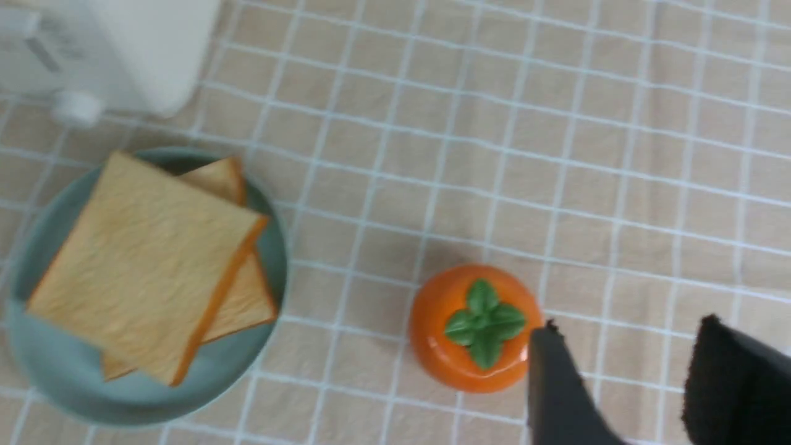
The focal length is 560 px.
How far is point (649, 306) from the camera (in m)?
0.417
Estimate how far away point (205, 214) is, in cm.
37.1
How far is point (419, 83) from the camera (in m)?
0.455
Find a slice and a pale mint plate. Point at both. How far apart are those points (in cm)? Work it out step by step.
Slice: at (136, 283), depth ≈ 36.6 cm
Pale mint plate: at (125, 402), depth ≈ 37.6 cm
Difference across the image ≈ 8.2 cm
Depth difference = 37.6 - 36.6 = 1.0 cm
Total distance = sqrt(difference across the image^2 + depth difference^2) = sqrt(8.2^2 + 1.0^2) = 8.3 cm
